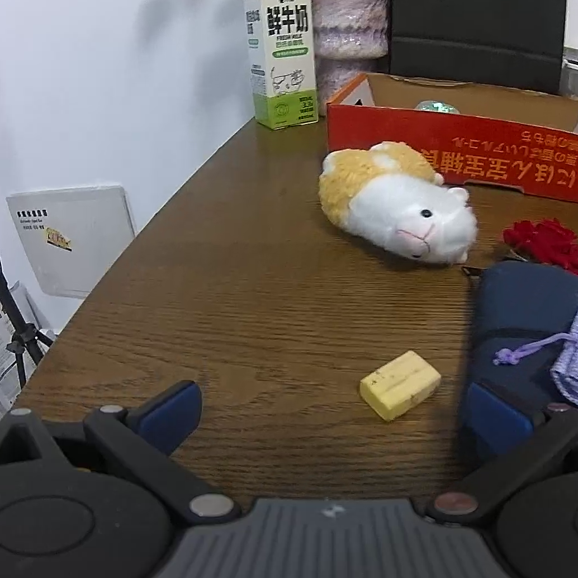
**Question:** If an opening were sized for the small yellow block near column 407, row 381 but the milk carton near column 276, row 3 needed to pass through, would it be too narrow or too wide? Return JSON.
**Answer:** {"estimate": "too narrow"}

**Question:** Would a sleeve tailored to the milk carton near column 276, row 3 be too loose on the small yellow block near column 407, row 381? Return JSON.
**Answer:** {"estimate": "yes"}

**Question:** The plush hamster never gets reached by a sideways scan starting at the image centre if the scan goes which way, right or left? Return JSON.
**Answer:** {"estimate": "left"}

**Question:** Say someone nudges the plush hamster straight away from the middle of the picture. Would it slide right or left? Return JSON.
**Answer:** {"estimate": "right"}

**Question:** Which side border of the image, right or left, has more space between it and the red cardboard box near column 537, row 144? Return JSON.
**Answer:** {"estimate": "left"}

